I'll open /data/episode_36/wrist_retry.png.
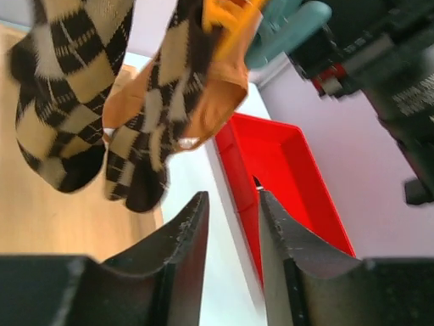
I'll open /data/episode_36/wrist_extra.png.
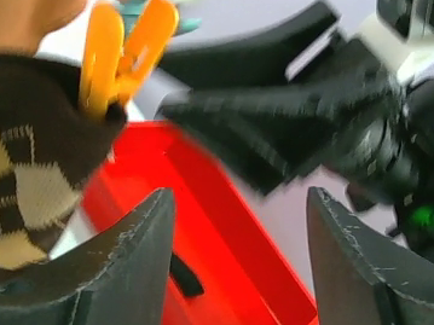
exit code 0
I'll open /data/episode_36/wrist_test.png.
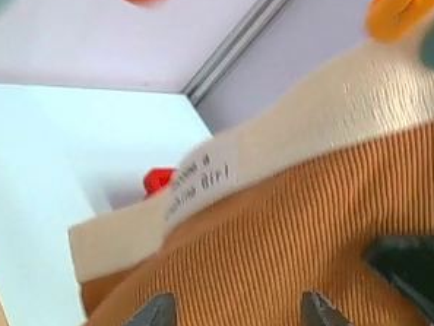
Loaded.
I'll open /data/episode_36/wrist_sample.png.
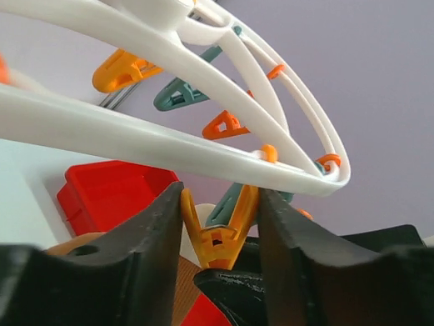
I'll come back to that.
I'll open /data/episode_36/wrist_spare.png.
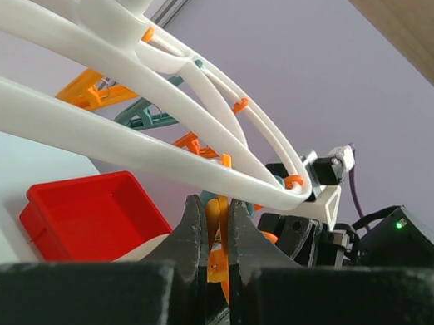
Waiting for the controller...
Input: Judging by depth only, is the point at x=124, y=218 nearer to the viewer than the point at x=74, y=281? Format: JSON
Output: {"estimate": false}
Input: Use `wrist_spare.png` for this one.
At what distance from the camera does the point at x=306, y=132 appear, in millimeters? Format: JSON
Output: {"estimate_mm": 706}
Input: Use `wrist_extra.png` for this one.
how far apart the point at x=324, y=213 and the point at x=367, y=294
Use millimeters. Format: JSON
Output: {"estimate_mm": 44}
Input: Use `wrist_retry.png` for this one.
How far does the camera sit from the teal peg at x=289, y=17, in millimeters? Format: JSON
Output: {"estimate_mm": 159}
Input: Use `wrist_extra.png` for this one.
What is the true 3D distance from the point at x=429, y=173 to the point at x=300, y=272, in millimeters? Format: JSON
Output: {"estimate_mm": 608}
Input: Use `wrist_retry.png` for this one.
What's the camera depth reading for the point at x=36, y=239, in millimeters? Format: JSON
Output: {"estimate_mm": 449}
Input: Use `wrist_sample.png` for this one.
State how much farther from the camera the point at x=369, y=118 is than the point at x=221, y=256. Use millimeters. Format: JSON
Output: {"estimate_mm": 513}
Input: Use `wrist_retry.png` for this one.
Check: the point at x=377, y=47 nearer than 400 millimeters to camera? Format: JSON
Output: {"estimate": true}
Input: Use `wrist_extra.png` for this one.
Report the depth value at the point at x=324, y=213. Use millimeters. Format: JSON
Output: {"estimate_mm": 120}
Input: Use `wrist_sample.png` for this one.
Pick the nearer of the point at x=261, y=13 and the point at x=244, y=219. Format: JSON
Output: {"estimate": "point at x=244, y=219"}
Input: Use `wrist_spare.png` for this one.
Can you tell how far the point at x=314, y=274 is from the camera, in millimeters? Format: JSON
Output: {"estimate_mm": 33}
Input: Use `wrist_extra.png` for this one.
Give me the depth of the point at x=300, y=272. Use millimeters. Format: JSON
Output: {"estimate_mm": 899}
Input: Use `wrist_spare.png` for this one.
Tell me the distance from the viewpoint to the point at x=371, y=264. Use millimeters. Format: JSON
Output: {"estimate_mm": 276}
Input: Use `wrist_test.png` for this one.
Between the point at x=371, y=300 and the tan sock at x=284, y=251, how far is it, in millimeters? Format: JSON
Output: {"estimate_mm": 42}
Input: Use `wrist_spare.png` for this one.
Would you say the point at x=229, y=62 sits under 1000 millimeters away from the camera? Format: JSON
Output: {"estimate": true}
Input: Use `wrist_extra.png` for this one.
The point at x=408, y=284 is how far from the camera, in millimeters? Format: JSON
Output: {"estimate_mm": 74}
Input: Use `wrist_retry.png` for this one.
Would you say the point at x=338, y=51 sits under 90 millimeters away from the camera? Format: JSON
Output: {"estimate": false}
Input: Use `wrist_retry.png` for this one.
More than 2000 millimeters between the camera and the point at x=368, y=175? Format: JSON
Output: {"estimate": false}
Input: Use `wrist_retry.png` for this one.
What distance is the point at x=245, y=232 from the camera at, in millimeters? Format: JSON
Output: {"estimate_mm": 696}
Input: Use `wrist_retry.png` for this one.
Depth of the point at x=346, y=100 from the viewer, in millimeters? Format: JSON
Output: {"estimate_mm": 879}
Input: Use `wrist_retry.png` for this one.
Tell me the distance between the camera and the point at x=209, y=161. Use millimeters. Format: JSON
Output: {"estimate_mm": 741}
